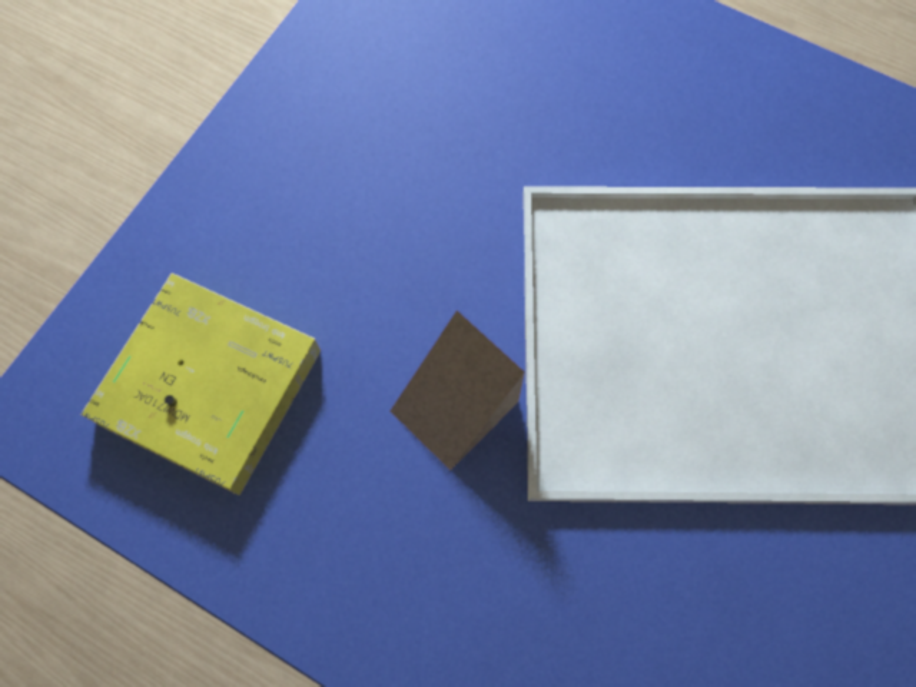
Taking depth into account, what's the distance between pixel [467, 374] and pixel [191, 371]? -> Roughly 18.2 cm.
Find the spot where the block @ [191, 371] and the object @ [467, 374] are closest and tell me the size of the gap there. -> Roughly 6.2 cm.
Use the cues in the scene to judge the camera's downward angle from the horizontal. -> Roughly 71°.
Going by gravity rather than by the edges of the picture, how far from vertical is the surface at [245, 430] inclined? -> Roughly 90°.
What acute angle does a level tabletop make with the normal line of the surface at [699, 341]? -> Roughly 90°.
